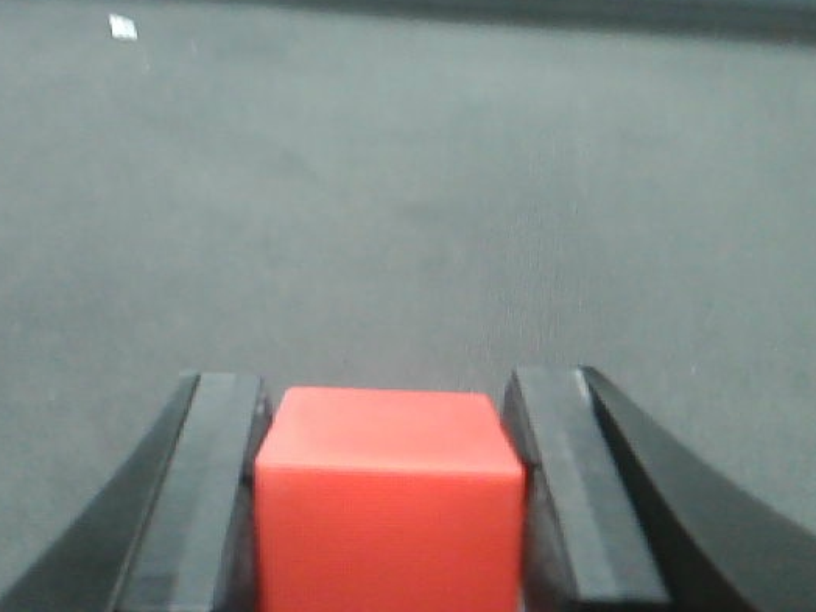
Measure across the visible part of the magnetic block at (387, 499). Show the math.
Actual span ≈ 3.2 cm
Endpoints: (256, 499), (522, 499)
Apparent span = 522 − 256 = 266 px
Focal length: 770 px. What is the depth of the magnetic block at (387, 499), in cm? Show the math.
Depth = focal length × actual span ÷ apparent span = 770 × 3.2 ÷ 266 = 9.3 cm
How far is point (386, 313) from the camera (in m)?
0.53
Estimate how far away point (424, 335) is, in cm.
50.8
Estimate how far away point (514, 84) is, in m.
0.83
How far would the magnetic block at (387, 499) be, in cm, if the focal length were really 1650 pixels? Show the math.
Depth = focal length × actual span ÷ apparent span = 1650 × 3.2 ÷ 266 = 19.8 cm
